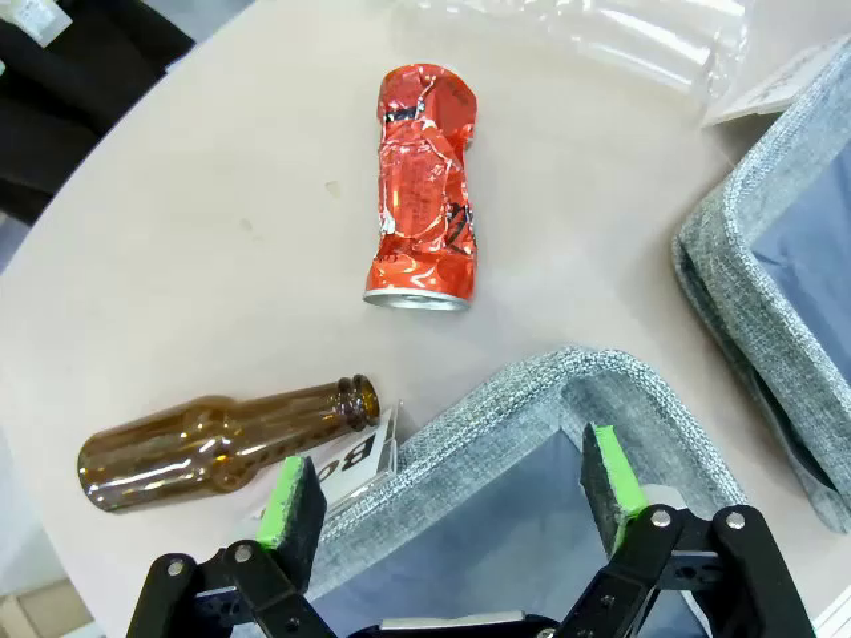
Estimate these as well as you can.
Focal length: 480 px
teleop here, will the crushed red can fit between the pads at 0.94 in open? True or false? False
